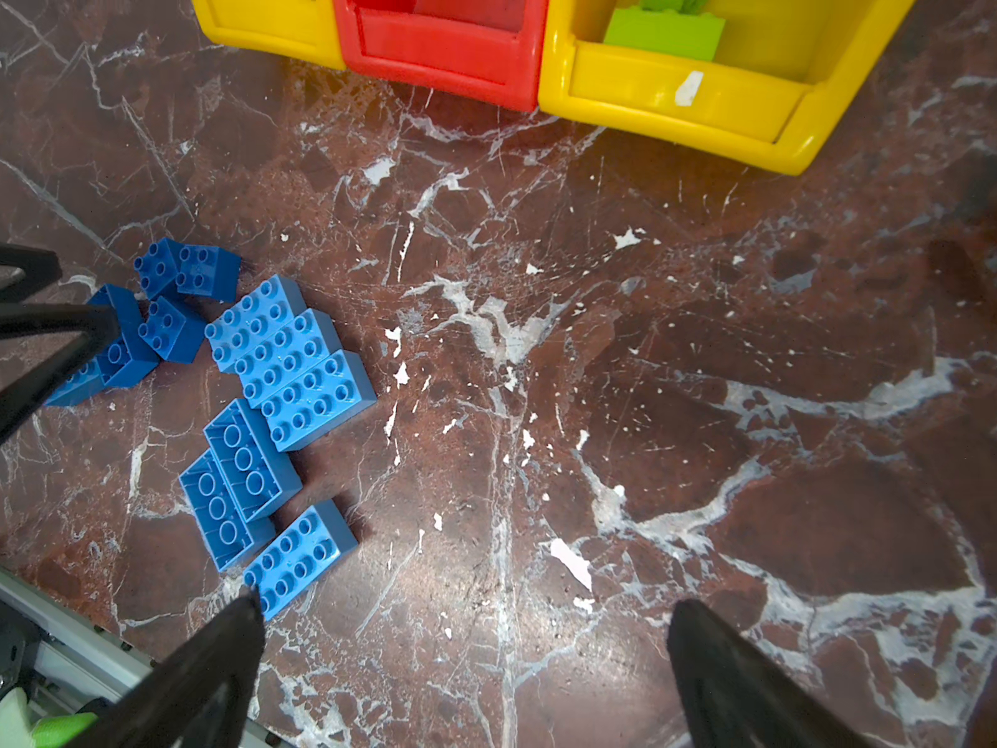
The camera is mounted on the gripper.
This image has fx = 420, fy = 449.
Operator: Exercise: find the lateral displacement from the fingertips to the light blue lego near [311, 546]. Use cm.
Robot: About 8.3 cm left.
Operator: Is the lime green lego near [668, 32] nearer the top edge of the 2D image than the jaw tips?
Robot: Yes.
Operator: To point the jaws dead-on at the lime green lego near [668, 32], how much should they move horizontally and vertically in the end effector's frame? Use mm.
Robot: The gripper should go 95 mm right and 131 mm up.
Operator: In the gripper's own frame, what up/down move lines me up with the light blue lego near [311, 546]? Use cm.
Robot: Go 10.3 cm down.
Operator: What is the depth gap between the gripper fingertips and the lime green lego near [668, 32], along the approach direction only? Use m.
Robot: Around 0.167 m to go.
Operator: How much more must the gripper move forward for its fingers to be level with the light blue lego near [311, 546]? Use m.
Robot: Looks like 0.115 m.
